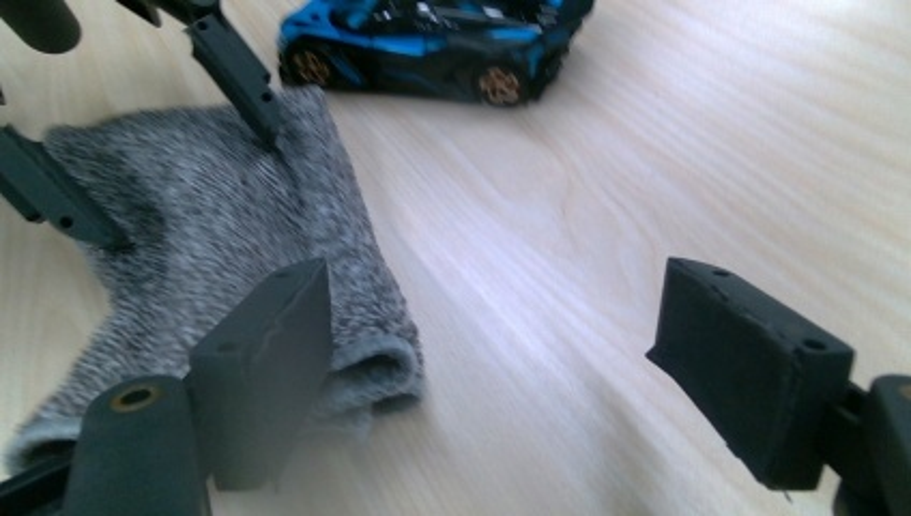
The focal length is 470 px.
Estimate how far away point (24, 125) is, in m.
0.240
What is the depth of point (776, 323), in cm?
6.9
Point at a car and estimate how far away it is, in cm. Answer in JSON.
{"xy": [475, 50], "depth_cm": 18.5}
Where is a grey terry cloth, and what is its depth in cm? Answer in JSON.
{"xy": [228, 209], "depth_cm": 13.3}
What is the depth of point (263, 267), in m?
0.124
